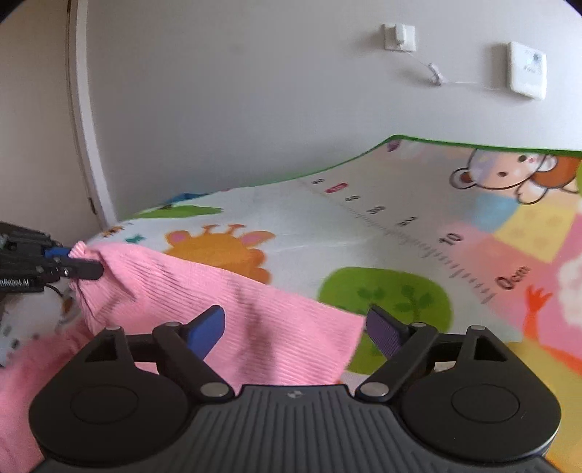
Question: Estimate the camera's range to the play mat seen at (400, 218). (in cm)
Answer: 39.3 cm

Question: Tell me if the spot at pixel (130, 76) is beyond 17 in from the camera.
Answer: Yes

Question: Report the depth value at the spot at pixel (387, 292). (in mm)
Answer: 261 mm

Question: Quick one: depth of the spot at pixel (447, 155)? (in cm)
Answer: 47.3 cm

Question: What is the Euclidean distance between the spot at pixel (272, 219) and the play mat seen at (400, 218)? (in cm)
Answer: 20.9 cm

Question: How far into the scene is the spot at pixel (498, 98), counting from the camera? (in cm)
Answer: 52.8 cm

